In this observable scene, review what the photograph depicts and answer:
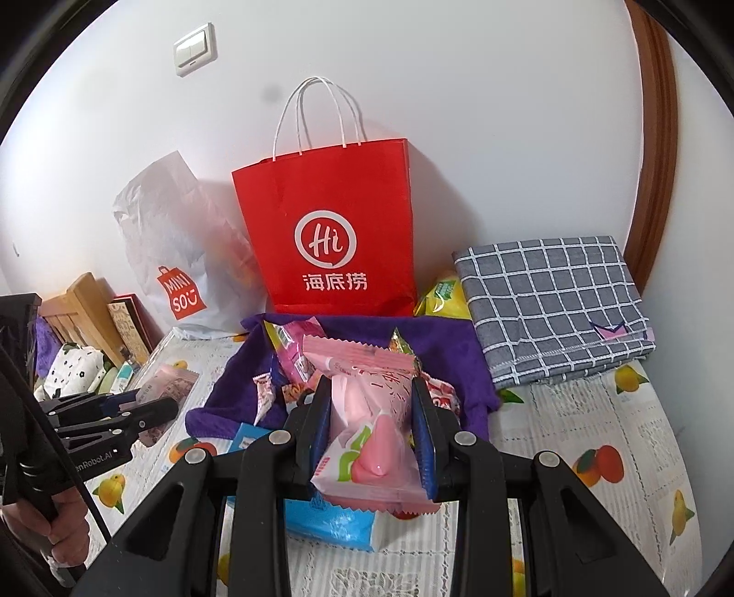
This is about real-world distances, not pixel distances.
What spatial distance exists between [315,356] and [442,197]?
1.253ft

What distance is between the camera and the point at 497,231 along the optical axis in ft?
1.414

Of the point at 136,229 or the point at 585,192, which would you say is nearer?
the point at 136,229

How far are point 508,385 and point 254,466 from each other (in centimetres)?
31.5

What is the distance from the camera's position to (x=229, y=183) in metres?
0.416

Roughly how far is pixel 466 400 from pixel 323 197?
29.3cm

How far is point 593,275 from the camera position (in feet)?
1.223

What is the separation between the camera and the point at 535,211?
1.311ft

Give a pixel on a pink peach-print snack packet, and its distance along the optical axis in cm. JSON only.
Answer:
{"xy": [371, 427], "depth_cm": 8.9}

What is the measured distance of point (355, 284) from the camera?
396 millimetres

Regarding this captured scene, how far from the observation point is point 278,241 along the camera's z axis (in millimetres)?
367

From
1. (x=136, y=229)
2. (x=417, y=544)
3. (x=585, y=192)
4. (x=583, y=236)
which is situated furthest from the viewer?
(x=583, y=236)

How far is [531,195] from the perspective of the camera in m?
0.385

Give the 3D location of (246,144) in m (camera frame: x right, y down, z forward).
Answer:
(-0.209, -0.276, 0.373)

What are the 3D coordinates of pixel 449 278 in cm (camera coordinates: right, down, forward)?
(12.2, -5.4, 43.9)

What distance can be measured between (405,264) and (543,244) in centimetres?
24.6

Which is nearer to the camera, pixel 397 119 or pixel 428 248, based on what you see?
pixel 397 119

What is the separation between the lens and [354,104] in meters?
0.330
